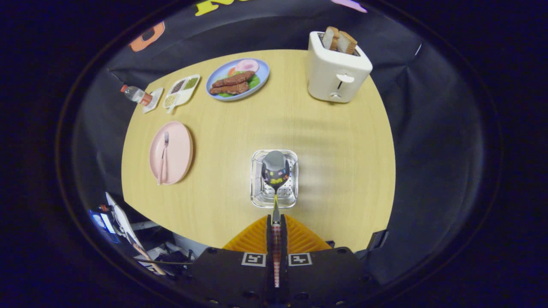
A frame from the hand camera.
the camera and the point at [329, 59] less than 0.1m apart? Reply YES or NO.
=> NO
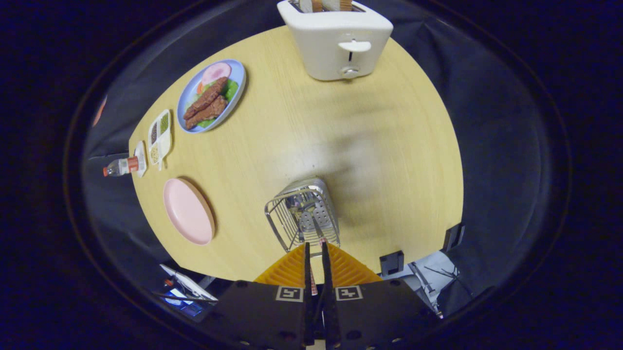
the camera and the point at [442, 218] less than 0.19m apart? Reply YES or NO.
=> NO
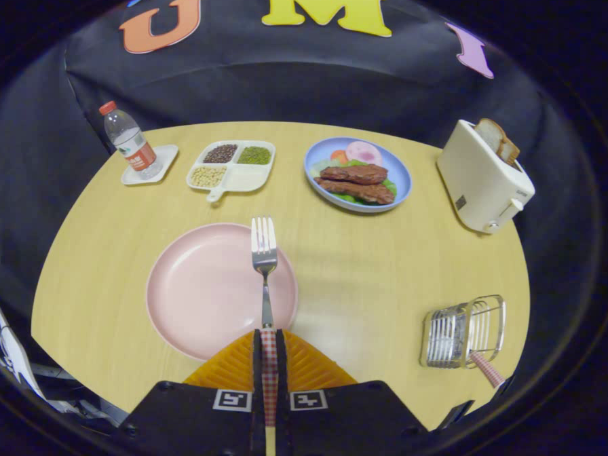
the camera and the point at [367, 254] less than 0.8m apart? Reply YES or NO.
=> YES
